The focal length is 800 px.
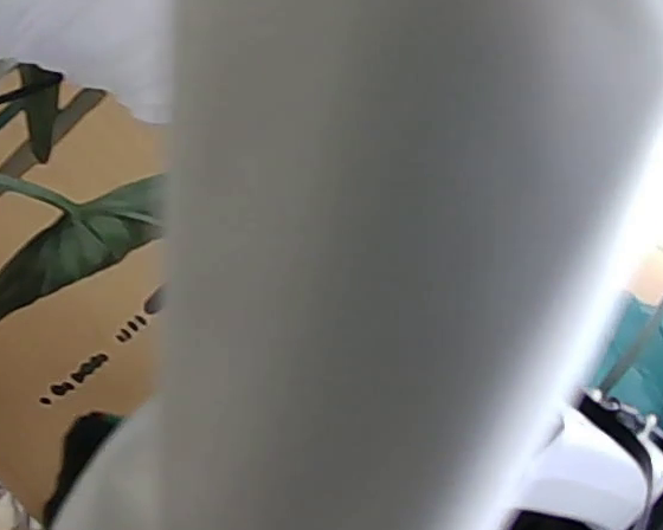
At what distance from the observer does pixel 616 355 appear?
0.794 m

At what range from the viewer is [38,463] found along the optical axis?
28.80 inches

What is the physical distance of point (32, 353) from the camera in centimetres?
71.6

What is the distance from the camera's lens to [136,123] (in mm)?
699

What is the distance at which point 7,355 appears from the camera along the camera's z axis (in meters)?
0.714
